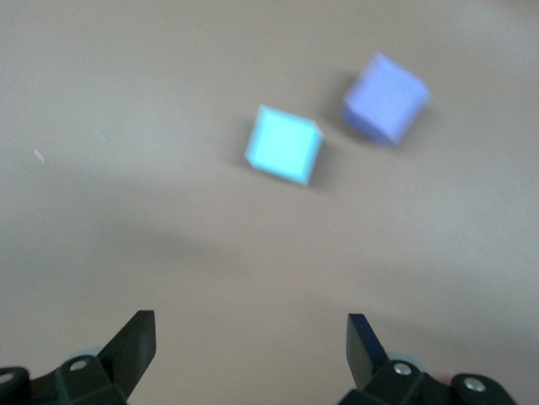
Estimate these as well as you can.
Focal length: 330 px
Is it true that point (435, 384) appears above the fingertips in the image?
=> No
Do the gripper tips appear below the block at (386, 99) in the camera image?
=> Yes
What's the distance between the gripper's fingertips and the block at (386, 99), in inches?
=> About 10.5 inches
